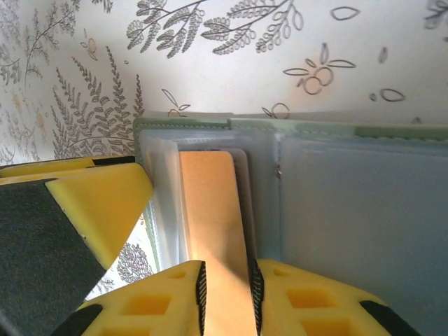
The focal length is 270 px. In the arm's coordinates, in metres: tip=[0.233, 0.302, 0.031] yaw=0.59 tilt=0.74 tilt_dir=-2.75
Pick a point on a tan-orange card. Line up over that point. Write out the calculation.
Tan-orange card: pixel (210, 204)
Where the gripper would land: (242, 261)
Gap right in the image ≈ -0.014 m
Gap up in the image ≈ 0.019 m
Image right, in the arm's axes = (cos(yaw), sin(yaw)) = (cos(0.59), sin(0.59)) = (0.831, 0.556)
Image up, in the arm's axes = (-sin(yaw), cos(yaw)) = (-0.556, 0.831)
Move = gap right · image right + gap up · image up = -0.014 · (0.831, 0.556) + 0.019 · (-0.556, 0.831) = (-0.022, 0.008) m
New position = tip + move = (0.233, 0.302) + (-0.022, 0.008) = (0.211, 0.310) m
Distance to move = √((-0.022)² + 0.008²) = 0.023 m
Lined up before the move (within 0.02 m)? 0.023 ≥ 0.02, so no
